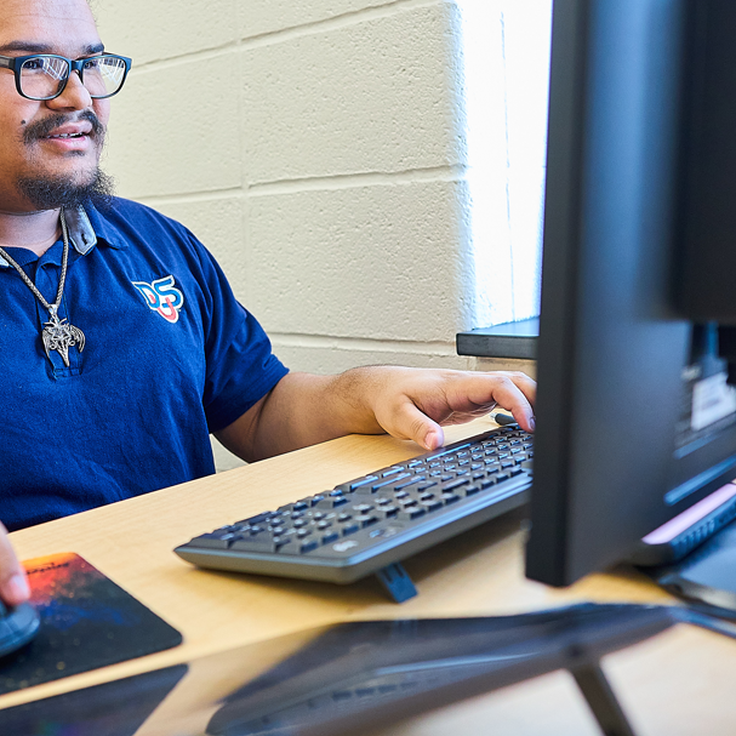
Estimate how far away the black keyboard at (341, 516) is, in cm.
67.1
